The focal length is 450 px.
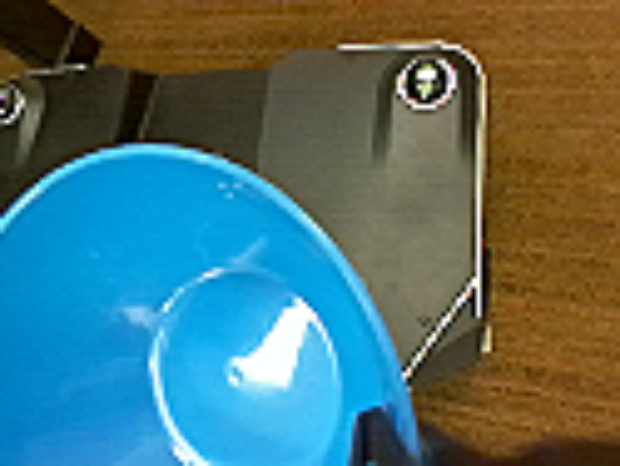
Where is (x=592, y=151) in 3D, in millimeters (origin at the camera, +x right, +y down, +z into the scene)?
(360, -105, 561)

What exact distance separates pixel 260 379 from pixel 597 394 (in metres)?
0.563

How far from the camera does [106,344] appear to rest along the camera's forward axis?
183 millimetres

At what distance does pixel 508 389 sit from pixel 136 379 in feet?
1.649

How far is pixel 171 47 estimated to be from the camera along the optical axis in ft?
2.273

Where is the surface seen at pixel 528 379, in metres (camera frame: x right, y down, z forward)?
(0.271, 0.182, 0.549)

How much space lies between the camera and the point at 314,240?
0.394 ft

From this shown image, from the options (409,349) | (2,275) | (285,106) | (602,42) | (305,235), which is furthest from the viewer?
(602,42)

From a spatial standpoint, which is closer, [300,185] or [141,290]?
[141,290]

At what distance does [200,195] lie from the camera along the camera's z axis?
0.507 ft

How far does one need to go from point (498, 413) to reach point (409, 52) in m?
0.453

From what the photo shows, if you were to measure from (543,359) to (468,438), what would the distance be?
222 millimetres

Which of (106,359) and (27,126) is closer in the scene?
(106,359)

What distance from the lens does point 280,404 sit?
173mm

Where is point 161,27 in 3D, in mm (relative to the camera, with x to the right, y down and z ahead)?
(-233, -324, 710)

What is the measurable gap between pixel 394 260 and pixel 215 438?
272 mm

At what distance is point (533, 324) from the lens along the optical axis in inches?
21.14

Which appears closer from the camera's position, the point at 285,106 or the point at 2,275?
the point at 2,275

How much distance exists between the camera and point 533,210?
53.0cm

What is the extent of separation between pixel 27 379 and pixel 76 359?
0.017 meters

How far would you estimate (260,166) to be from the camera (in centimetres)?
47.8

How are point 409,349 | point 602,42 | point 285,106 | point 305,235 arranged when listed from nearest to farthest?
1. point 305,235
2. point 409,349
3. point 285,106
4. point 602,42

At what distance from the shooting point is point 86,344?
0.584 ft
